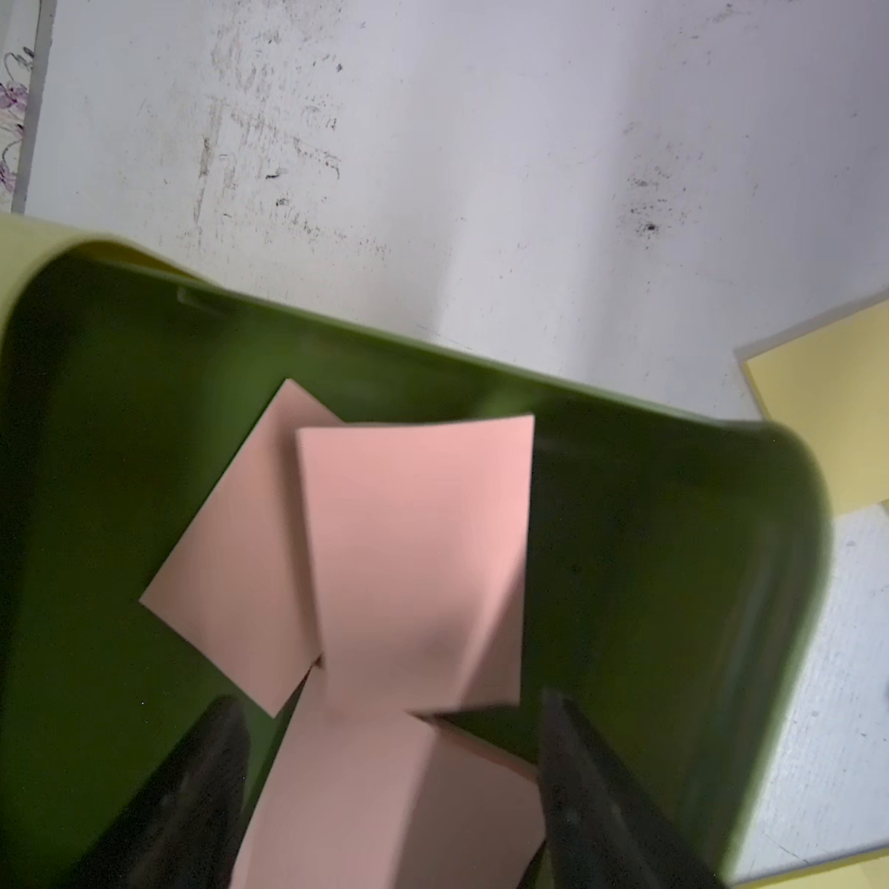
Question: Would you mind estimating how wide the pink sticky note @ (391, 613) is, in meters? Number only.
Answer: 0.055

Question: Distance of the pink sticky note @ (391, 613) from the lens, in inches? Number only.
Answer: 5.1

